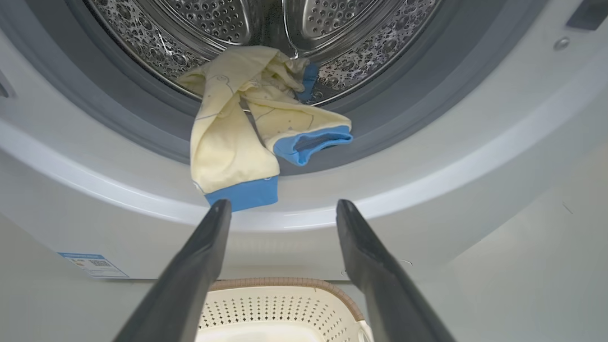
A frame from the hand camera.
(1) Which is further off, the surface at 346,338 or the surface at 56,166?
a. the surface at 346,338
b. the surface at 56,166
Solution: a
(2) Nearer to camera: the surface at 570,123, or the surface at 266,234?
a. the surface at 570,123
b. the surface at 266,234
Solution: a
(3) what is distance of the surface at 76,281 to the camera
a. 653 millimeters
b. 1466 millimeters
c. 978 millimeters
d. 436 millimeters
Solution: d
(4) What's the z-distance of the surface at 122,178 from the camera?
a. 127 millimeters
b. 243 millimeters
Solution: b
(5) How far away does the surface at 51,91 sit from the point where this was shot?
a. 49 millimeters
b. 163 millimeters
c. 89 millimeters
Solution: b
